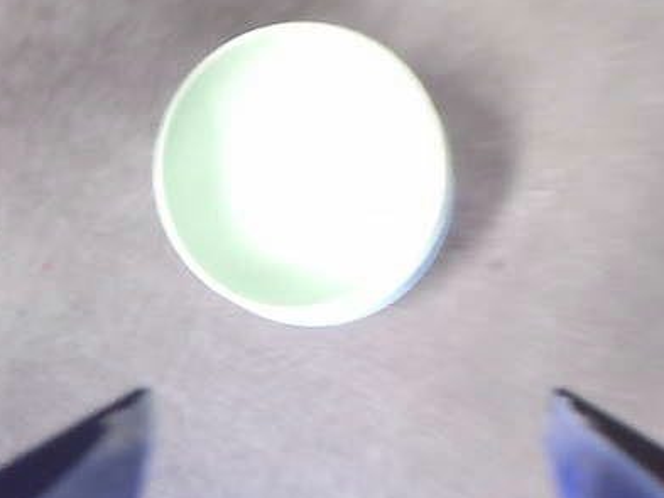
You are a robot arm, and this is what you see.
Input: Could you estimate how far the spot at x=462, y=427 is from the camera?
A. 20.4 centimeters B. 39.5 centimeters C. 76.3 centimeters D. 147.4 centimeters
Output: B
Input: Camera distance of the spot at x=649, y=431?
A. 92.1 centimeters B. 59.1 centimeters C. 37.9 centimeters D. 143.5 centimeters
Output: C
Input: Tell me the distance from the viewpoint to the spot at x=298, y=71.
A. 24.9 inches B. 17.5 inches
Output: B
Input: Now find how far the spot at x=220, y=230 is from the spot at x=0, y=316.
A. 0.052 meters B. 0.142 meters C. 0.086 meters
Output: B
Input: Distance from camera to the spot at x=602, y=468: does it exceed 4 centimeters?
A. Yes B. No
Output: A
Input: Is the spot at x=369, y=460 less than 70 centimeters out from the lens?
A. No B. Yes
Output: B
